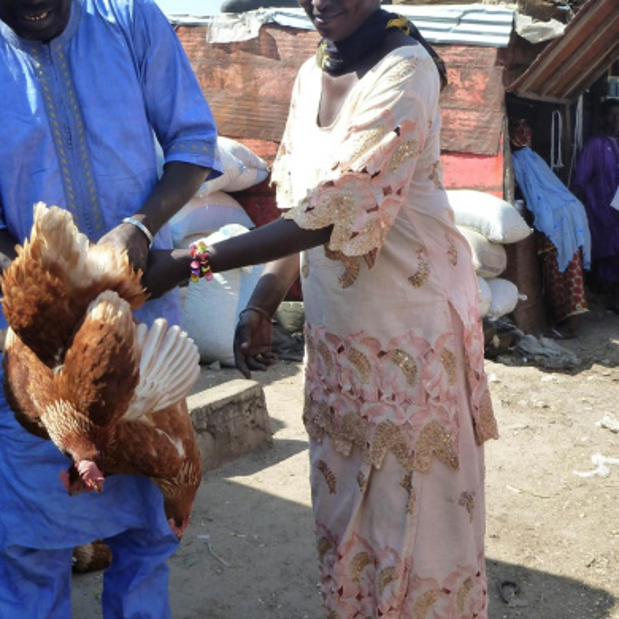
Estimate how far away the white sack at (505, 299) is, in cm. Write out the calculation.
Opposite edges: (496, 278), (496, 319)
Real size ≈ 36.8 cm
Size in the image = 319 − 278 = 41 px
Focal length ≈ 820 px
Distance = focal length × real size ÷ size in the image = 820 × 36.8 ÷ 41 = 736.0 cm
